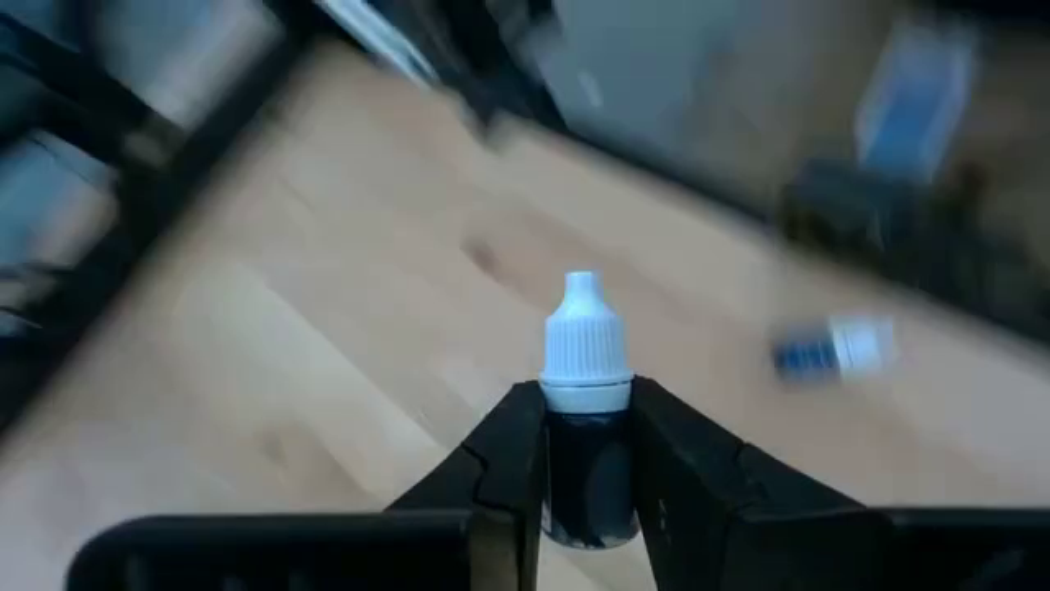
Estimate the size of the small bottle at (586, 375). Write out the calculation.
Real size ≈ 4.8 cm
Edge pixels: (584, 271), (591, 547)
Size in the image = √((591 - 584)² + (547 - 271)²) = 276 px
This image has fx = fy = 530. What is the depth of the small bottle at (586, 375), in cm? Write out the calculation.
Depth = focal length × real size / size in the image = 530 × 4.8 / 276 = 9.2 cm
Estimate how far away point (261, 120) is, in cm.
42.7
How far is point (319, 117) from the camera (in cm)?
40.2
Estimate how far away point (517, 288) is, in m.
0.29
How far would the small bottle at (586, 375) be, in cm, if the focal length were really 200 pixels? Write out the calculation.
Depth = focal length × real size / size in the image = 200 × 4.8 / 276 = 3.5 cm
